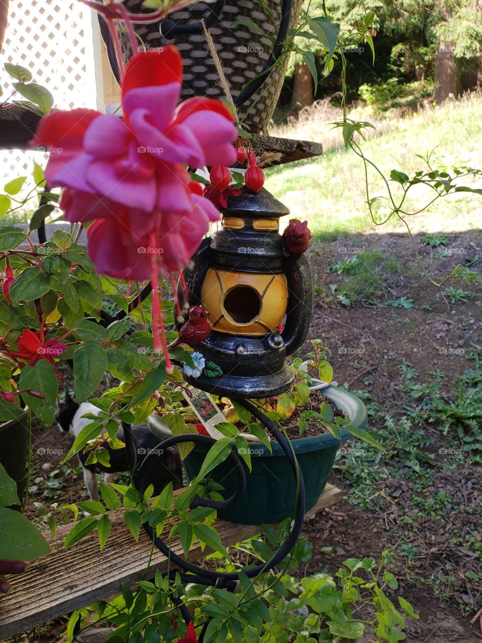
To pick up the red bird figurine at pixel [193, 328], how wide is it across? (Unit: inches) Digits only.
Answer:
1.0
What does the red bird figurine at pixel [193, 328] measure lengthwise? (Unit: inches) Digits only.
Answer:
2.1
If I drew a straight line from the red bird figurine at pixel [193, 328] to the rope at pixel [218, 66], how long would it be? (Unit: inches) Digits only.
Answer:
10.5
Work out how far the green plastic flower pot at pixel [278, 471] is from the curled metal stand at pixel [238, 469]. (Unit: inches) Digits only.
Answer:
3.7
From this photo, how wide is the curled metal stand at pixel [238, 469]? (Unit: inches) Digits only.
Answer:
8.0
